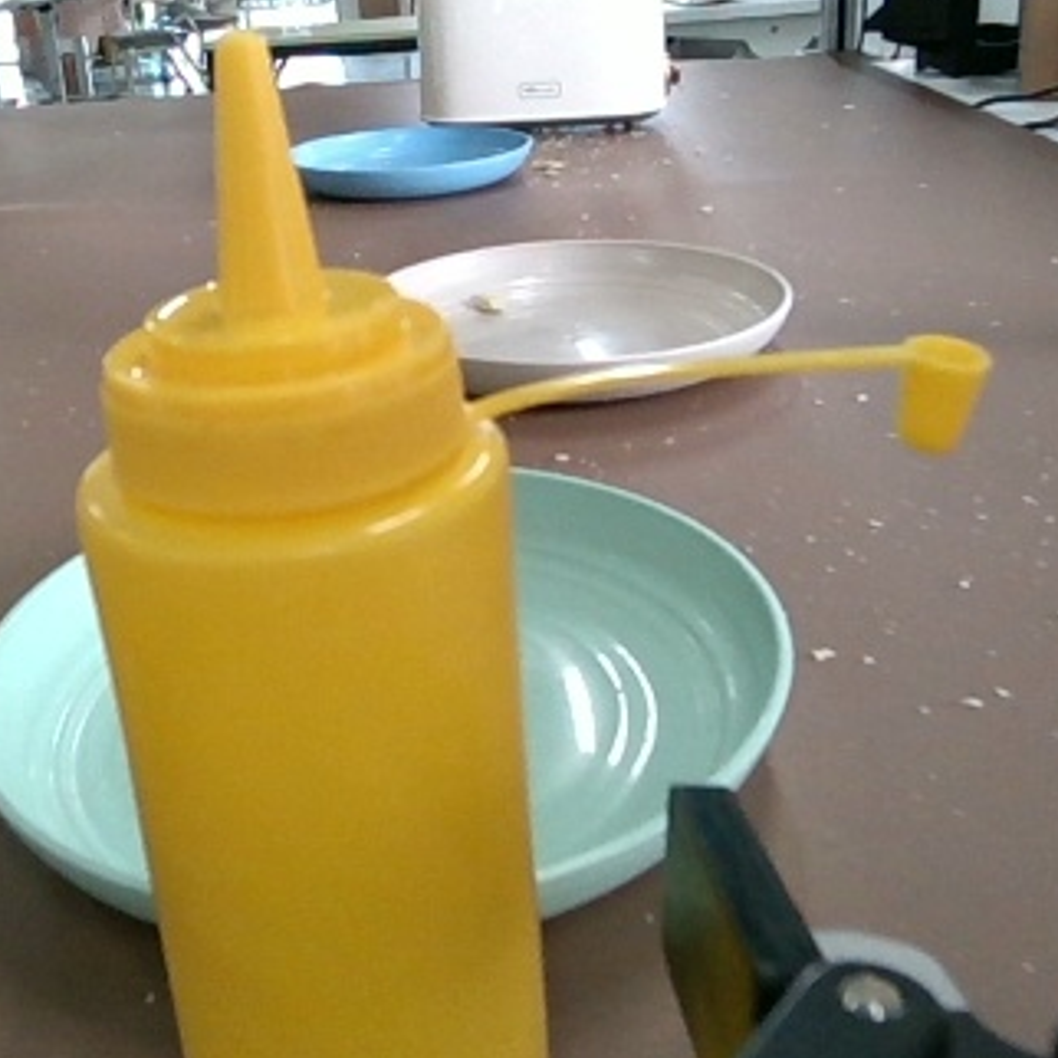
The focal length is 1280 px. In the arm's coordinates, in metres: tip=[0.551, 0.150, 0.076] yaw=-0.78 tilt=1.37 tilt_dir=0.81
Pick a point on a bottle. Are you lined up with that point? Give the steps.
Bottle: pixel (313, 708)
Where the gripper would land if lowered straight down: below the picture
Error right in the picture ≈ 0.005 m
Error up in the picture ≈ -0.029 m (measured parallel to the ground, though from here the point appears above the landing spot)
Picture right, in the arm's axes = (cos(yaw), sin(yaw)) = (cos(-0.78), sin(-0.78)) = (0.711, -0.703)
Picture up, in the arm's axes = (-sin(yaw), cos(yaw)) = (0.703, 0.711)
Move = error right * picture right + error up * picture up = 0.005 * (0.711, -0.703) + (-0.029) * (0.703, 0.711) = (-0.017, -0.024) m
Goal = tip + move = (0.551, 0.150) + (-0.017, -0.024) = (0.534, 0.126) m
Distance to move = sqrt((-0.017)^2 + (-0.024)^2) = 0.029 m
Lined up (within 0.02 m)? 0.029 >= 0.02, so no
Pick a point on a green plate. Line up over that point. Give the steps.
Green plate: pixel (655, 691)
Where the gripper would land if lowered straight down: below the picture
Error right in the picture ≈ 0.069 m
Error up in the picture ≈ 0.133 m
Picture right, in the arm's axes = (cos(yaw), sin(yaw)) = (cos(-0.78), sin(-0.78)) = (0.711, -0.703)
Picture up, in the arm's axes = (-sin(yaw), cos(yaw)) = (0.703, 0.711)
Move = error right * picture right + error up * picture up = 0.069 * (0.711, -0.703) + 0.133 * (0.703, 0.711) = (0.143, 0.046) m
Goal = tip + move = (0.551, 0.150) + (0.143, 0.046) = (0.694, 0.196) m
Distance to move = sqrt(0.143^2 + 0.046^2) = 0.150 m
Already lined up (within 0.02 m)? 0.150 >= 0.02, so no
